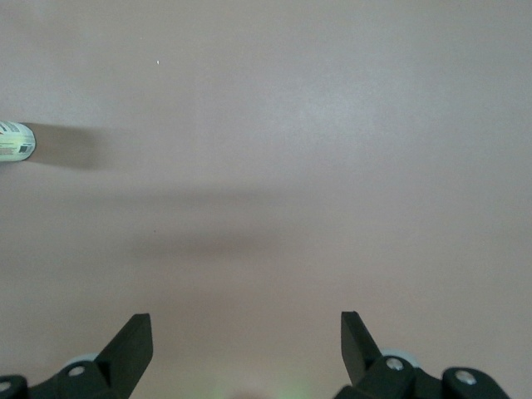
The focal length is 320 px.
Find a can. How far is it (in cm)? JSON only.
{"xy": [17, 139], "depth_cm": 57.2}
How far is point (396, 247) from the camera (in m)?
0.634
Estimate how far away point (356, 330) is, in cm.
12.9
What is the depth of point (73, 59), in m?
0.588
